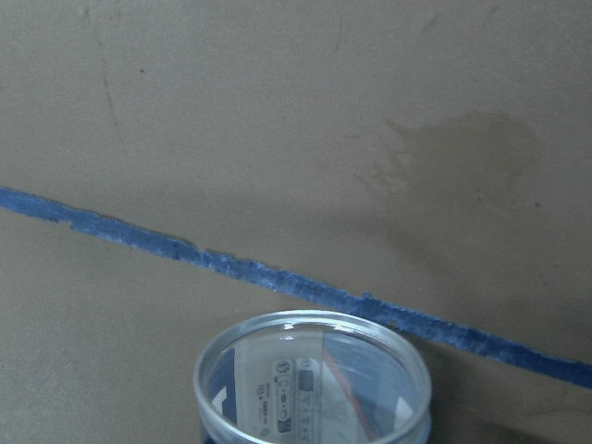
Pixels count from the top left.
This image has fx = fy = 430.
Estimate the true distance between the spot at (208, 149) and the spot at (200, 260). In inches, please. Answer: 1.8
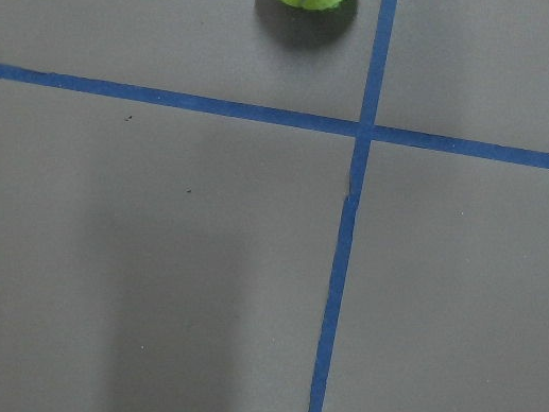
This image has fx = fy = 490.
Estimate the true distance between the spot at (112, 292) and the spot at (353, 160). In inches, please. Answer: 7.4
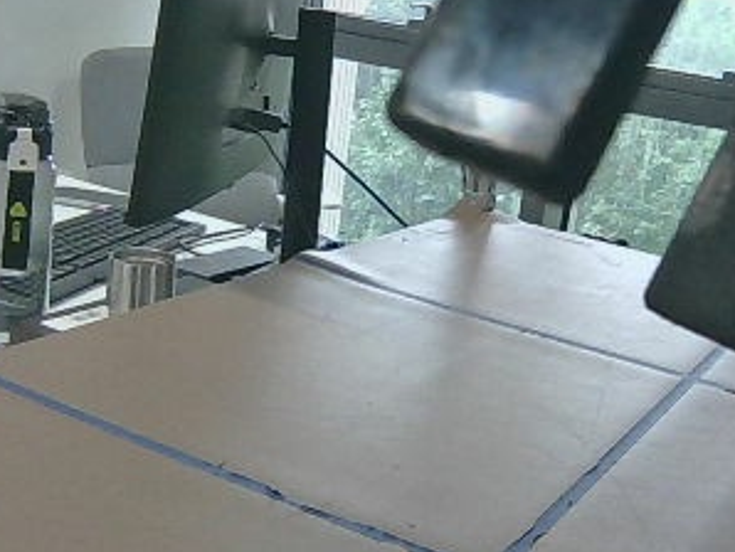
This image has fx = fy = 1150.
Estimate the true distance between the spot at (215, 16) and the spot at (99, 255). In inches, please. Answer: 14.6
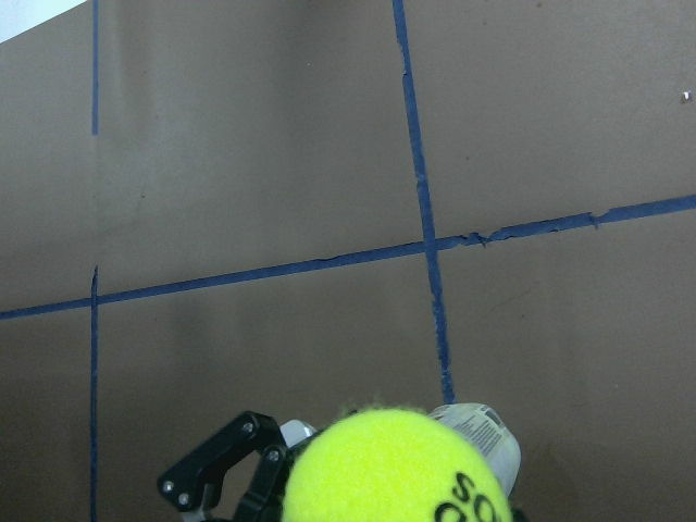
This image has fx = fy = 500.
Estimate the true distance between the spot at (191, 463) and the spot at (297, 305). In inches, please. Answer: 9.6
